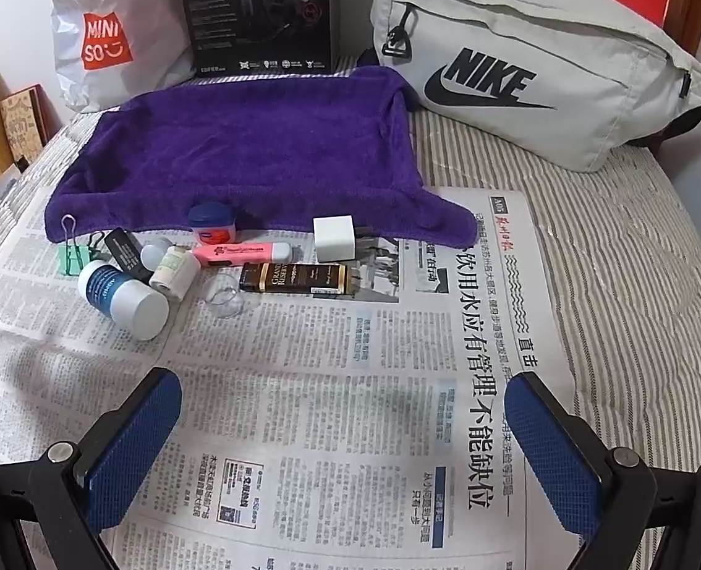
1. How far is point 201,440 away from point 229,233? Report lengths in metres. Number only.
0.156
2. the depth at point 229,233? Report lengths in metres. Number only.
0.283
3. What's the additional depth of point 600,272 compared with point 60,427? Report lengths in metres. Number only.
0.080
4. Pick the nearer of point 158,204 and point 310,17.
point 158,204
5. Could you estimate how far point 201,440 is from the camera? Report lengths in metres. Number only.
0.203
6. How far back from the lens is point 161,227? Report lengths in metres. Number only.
0.302
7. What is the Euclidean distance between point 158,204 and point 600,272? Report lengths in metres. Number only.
0.381
